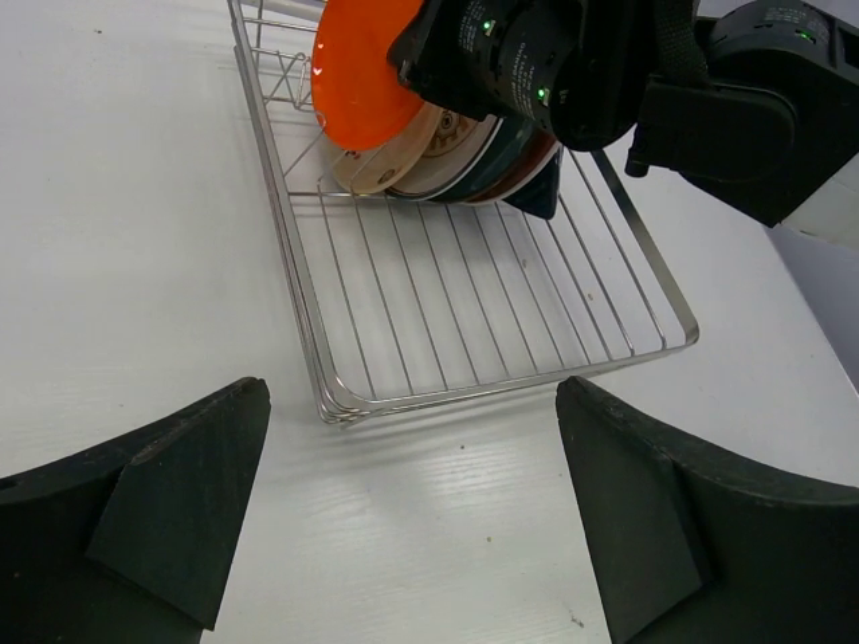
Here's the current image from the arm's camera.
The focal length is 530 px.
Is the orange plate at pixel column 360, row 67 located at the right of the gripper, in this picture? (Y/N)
N

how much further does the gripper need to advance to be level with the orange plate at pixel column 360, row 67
31.2cm forward.

